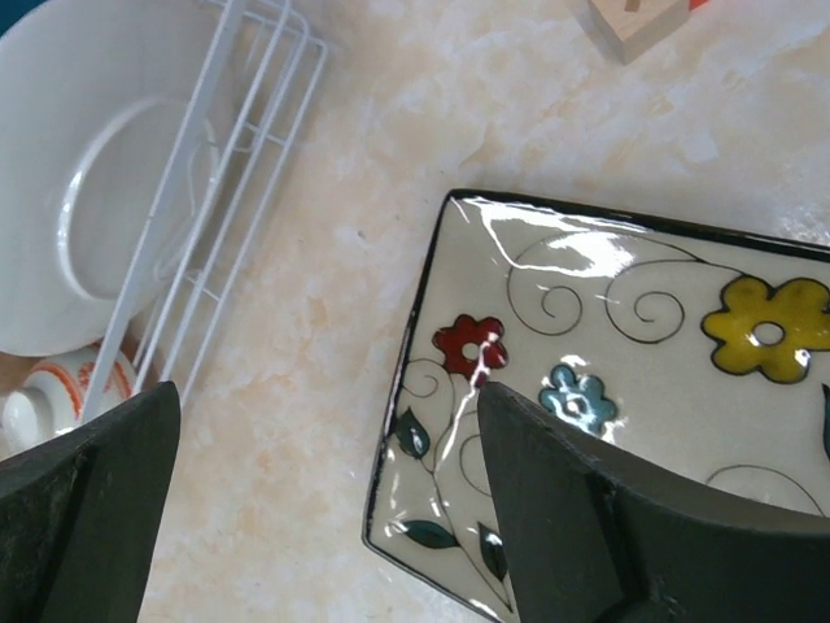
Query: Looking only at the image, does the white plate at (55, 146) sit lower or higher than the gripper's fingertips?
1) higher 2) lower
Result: 1
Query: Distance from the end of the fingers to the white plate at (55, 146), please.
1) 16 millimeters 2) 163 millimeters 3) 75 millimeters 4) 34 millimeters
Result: 2
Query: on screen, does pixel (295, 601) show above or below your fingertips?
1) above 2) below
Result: 2
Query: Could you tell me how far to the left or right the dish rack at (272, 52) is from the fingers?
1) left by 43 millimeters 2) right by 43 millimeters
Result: 1
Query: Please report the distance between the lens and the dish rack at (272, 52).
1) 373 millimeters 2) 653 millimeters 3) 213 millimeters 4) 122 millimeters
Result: 1
